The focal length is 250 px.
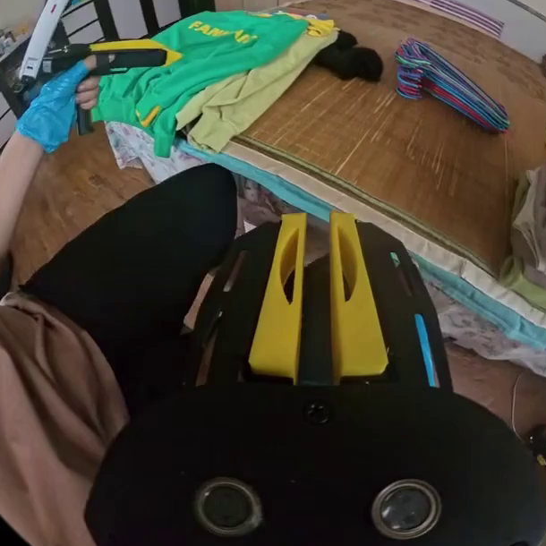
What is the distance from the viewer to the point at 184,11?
1914 millimetres

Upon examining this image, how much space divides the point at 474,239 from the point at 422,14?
5.667 ft

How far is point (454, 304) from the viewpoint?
1.273 ft

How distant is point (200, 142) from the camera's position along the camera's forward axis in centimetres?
42.9

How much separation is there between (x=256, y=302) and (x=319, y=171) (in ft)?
1.272

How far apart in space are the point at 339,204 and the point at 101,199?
1.353 metres

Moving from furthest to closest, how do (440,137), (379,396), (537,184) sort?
(440,137) → (537,184) → (379,396)

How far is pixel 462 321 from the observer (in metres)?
0.433

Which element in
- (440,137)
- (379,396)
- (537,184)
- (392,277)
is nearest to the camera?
(379,396)

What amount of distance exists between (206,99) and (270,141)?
0.171 meters

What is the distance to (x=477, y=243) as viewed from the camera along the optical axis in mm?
340

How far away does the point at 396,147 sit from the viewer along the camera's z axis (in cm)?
41.9

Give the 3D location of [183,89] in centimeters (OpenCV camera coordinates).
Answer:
(-21.0, -36.7, 42.5)

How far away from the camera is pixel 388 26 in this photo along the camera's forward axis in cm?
70.6

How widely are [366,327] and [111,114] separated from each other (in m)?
0.826

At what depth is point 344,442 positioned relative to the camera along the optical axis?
46mm

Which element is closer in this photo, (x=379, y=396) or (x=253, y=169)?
(x=379, y=396)

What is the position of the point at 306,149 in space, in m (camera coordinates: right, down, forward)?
(0.059, -0.229, 0.429)

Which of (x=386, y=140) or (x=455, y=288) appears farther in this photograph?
(x=386, y=140)

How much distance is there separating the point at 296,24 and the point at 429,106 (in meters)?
0.453

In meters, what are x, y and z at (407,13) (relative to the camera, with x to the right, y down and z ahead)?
(0.761, -1.540, 0.809)

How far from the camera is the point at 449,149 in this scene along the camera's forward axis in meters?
0.412

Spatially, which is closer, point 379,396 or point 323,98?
point 379,396
